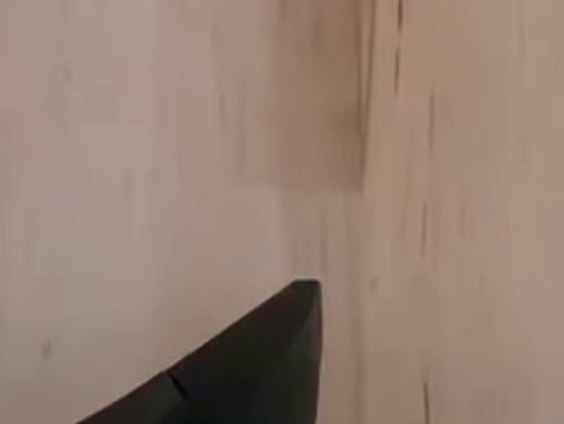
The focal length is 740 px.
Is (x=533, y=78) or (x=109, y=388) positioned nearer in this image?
(x=109, y=388)

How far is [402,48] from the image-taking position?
17.5cm

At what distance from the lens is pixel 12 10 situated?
16.3 cm

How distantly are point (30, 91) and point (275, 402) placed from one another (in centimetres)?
10.5

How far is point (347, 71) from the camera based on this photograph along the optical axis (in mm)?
172

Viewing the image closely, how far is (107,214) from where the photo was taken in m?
0.16

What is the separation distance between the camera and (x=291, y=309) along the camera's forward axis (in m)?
0.10

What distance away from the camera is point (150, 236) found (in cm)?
15.8

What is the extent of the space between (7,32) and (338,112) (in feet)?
0.24

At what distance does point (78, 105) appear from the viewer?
0.530ft

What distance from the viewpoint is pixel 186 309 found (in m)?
0.16

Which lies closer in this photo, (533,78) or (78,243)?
(78,243)

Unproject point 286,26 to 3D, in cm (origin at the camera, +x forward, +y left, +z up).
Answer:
(17.2, -0.1, 4.3)

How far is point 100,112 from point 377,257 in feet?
0.22

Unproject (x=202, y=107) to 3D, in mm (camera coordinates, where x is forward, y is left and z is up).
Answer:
(165, 17, 23)

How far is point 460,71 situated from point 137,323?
3.73 inches

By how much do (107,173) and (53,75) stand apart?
24mm

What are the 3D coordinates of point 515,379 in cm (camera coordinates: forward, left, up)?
(16.3, -5.3, -3.8)

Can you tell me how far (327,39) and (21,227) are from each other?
78 millimetres

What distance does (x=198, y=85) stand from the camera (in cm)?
16.6
